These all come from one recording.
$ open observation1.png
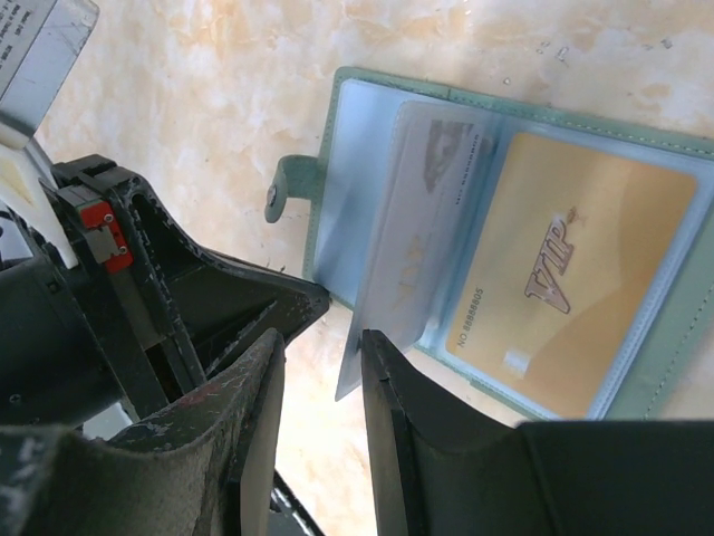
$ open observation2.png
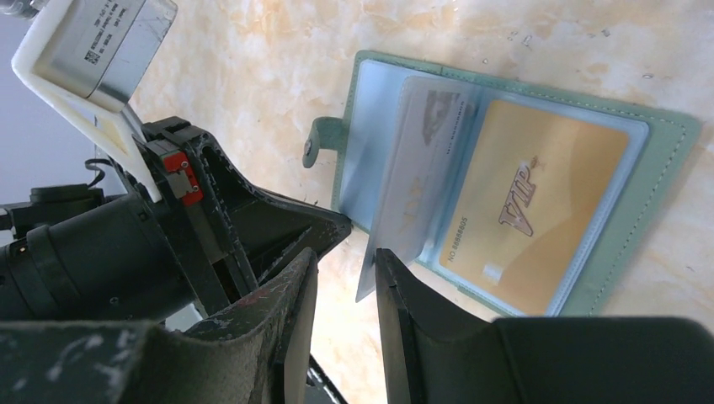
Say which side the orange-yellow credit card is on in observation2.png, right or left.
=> Right
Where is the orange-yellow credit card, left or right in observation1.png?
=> Right
